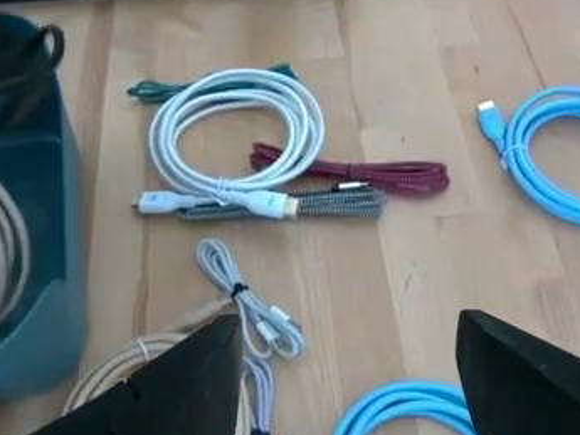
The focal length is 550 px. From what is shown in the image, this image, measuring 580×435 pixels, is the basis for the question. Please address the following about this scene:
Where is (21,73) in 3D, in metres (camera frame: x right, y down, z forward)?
(-0.158, -0.085, 0.324)

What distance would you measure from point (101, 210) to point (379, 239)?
23.1 cm

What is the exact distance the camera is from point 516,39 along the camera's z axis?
558 mm

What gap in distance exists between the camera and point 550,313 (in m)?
0.404

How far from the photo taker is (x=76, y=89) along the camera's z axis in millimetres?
526

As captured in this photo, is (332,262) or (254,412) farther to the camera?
(332,262)

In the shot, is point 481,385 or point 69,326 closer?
point 481,385

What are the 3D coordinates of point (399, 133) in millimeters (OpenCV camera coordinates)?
(99, -76, 495)

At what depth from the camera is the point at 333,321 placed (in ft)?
1.324

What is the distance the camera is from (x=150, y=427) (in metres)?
0.061

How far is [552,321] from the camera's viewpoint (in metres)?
0.401

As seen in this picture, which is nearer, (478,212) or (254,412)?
(254,412)

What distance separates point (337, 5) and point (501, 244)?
1.023ft

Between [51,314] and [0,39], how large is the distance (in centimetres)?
16.8

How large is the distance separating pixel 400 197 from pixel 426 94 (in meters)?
0.121

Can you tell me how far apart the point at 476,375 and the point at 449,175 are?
1.301ft

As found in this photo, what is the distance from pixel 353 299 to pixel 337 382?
65mm

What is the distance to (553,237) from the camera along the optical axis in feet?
1.439

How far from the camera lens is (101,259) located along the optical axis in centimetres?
43.3

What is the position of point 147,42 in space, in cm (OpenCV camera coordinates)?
(-14.4, -17.6, 55.9)

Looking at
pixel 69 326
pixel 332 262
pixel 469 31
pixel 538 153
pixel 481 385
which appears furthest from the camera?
pixel 469 31

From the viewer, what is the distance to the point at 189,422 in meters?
0.070

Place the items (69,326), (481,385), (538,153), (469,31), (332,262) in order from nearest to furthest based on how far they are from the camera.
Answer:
(481,385)
(69,326)
(332,262)
(538,153)
(469,31)
